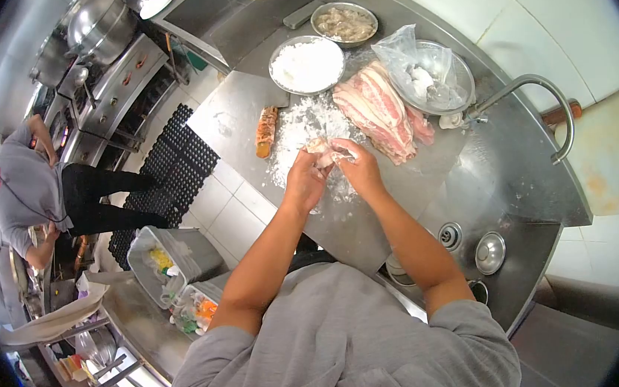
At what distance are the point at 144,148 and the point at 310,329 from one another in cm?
182.6

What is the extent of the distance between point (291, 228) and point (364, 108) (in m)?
0.314

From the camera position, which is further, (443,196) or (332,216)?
(443,196)

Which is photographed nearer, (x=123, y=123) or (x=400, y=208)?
(x=400, y=208)

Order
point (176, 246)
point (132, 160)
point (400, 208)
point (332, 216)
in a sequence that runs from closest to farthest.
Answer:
point (400, 208) < point (332, 216) < point (176, 246) < point (132, 160)

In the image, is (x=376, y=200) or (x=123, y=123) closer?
(x=376, y=200)

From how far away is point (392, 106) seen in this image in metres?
0.460

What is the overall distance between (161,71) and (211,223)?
3.686 feet

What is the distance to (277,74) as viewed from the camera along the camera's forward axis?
0.453 m

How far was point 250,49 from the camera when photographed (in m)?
0.527

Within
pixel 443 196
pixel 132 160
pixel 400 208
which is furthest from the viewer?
pixel 132 160

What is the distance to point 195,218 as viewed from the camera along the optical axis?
1378 mm

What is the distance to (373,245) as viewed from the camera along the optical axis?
1.601 ft

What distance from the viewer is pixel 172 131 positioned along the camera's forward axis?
1.449m

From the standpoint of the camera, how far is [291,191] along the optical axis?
15.90 inches

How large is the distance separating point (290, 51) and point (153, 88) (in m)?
1.356

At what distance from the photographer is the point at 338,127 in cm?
50.9

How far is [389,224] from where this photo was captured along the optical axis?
38.8cm

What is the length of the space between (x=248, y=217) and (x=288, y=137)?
951 mm

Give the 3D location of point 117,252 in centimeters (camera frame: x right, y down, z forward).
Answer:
(-167.7, 53.0, 142.5)

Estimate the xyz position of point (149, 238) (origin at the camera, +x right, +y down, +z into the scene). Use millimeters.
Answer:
(-834, 244, 966)

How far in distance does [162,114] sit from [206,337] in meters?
1.723

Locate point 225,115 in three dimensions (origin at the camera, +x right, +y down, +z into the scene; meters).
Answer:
(-0.216, -0.197, 0.533)
